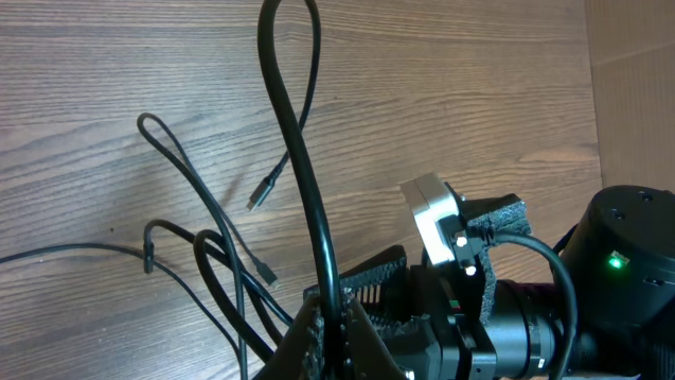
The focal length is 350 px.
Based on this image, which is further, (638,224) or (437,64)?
(437,64)

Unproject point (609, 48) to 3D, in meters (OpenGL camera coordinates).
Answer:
(0.548, 0.285, -0.685)

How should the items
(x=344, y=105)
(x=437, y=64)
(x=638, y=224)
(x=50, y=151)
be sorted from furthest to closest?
(x=437, y=64), (x=344, y=105), (x=50, y=151), (x=638, y=224)

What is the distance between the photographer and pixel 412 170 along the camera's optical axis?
0.512 meters

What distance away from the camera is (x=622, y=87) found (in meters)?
0.676

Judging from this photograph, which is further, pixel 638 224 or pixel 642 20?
pixel 642 20

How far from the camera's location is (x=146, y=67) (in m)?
0.360

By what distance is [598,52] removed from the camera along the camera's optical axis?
2.304 ft

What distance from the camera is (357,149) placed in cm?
47.0

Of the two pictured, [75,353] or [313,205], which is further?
[75,353]

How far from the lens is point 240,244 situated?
40.2 centimetres

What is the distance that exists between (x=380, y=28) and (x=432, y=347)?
443mm

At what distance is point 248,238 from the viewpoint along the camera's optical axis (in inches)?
16.00

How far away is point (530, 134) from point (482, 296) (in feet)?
1.785

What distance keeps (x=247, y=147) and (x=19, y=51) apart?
0.221 metres

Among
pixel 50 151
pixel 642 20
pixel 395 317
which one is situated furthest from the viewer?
pixel 642 20

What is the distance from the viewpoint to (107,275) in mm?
344

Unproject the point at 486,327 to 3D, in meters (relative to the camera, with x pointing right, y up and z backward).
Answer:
(0.087, -0.079, -0.198)

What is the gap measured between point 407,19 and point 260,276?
417mm

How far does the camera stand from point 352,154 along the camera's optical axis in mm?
467

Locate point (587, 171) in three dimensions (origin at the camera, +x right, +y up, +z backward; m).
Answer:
(0.523, 0.039, -0.713)

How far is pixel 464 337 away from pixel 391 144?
0.346 metres

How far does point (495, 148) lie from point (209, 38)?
1.552ft
